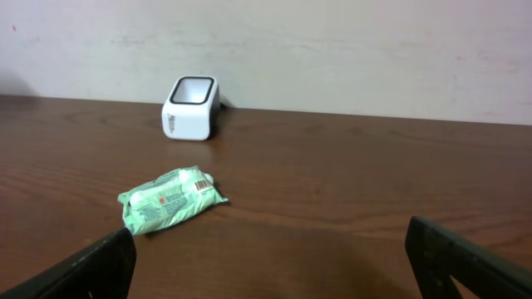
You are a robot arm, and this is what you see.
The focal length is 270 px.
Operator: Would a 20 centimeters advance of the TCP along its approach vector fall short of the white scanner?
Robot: yep
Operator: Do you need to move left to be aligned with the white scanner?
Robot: yep
